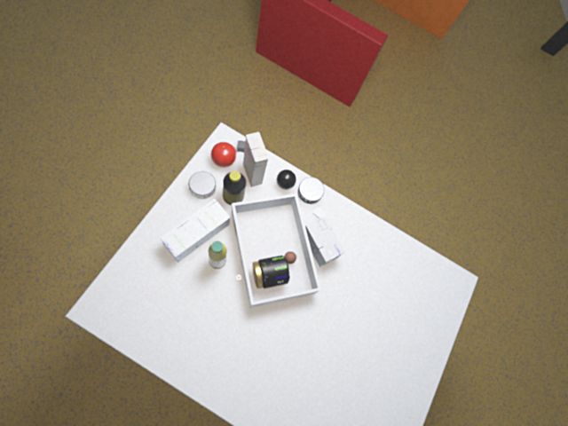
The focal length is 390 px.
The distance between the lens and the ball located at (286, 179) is 4.0 feet.
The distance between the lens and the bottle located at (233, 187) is 3.7 feet.
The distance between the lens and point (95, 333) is 3.4 feet.
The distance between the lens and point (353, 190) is 7.7 feet.
